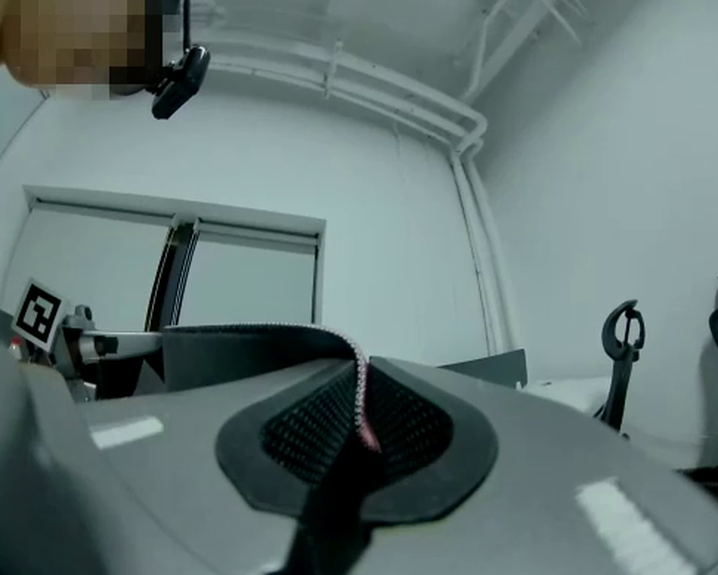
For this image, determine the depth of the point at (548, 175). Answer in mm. Depth: 1149mm.
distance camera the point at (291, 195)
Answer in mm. Maybe 1098mm.
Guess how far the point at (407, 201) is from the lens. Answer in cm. I'd say 137.9cm.
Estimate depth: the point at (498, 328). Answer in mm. Roughly 1287mm from the viewpoint.
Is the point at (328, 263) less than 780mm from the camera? Nope.
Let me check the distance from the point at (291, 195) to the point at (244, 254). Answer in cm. About 41.5cm apart.
